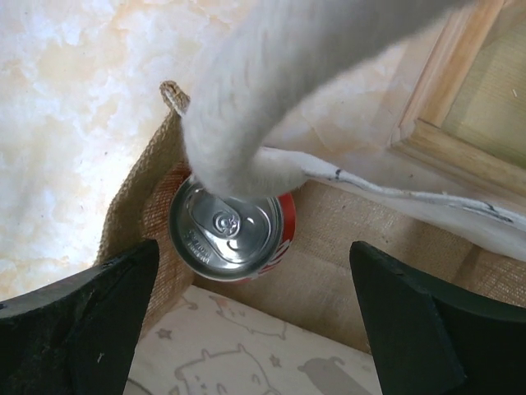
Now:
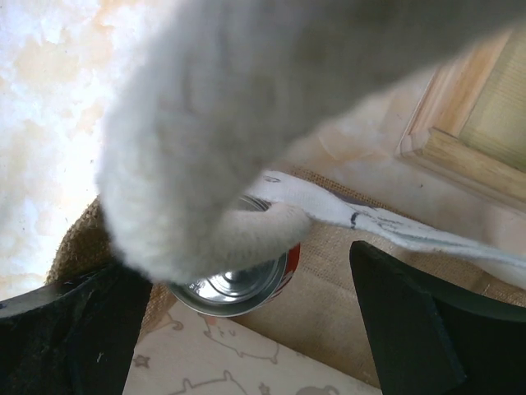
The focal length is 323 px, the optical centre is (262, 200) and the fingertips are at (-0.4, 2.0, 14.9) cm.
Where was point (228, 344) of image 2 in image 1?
[239, 322]
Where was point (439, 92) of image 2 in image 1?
[424, 87]
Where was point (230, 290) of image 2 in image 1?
[233, 257]
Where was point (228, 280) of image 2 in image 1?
[231, 248]
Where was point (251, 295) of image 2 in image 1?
[252, 262]
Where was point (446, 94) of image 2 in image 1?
[430, 88]
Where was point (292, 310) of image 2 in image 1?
[296, 291]
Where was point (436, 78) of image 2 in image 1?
[423, 75]
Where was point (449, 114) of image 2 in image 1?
[433, 106]
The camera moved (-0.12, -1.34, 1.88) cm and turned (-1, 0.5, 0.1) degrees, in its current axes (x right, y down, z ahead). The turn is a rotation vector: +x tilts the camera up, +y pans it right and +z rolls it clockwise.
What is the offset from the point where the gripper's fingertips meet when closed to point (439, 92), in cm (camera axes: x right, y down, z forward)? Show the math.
In image 1: (424, 87)
Lens distortion: small
Without the rotation = (424, 87) rotated by (1, -0.5, -0.1) degrees = (421, 81)
Parallax in x = 421 − 439 = -18 px
Pixels from centre = 421 − 262 = 159 px
Depth = (focal length × move right − pixels from centre × move ahead) / parallax = (323 × (-0.12) − 159 × 1.88) / (-18) = (-38.76 − 298.92) / (-18) = -337.68 / (-18) = 18.8 cm
Right of the camera = (x − centre x) × depth / focal length = (439 − 262) × 18.8 / 323 = 10.3 cm
Down from the camera = (y − centre y) × depth / focal length = (92 − 200) × 18.8 / 323 = -6.3 cm
Offset = (right, down, depth) − fingertips = (10.3, -6.3, 18.8) − (-0.4, 2.0, 14.9) = (10.7, -8.3, 3.9) cm
Between the fingers? no
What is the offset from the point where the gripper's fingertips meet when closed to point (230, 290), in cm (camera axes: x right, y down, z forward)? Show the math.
In image 1: (233, 257)
Lens distortion: small
Without the rotation = (233, 257) rotated by (1, -0.5, -0.1) degrees = (230, 251)
Parallax in y = 251 − 290 = -39 px
Pixels from centre = 251 − 200 = 51 px
Depth = (focal length × move down − pixels from centre × move ahead) / parallax = (323 × (-1.34) − 51 × 1.88) / (-39) = (-432.82 − 95.88) / (-39) = -528.7 / (-39) = 13.6 cm
Right of the camera = (x − centre x) × depth / focal length = (230 − 262) × 13.6 / 323 = -1.3 cm
Down from the camera = (y − centre y) × depth / focal length = (290 − 200) × 13.6 / 323 = 3.8 cm
Offset = (right, down, depth) − fingertips = (-1.3, 3.8, 13.6) − (-0.4, 2.0, 14.9) = (-0.9, 1.8, -1.3) cm
Between the fingers? yes
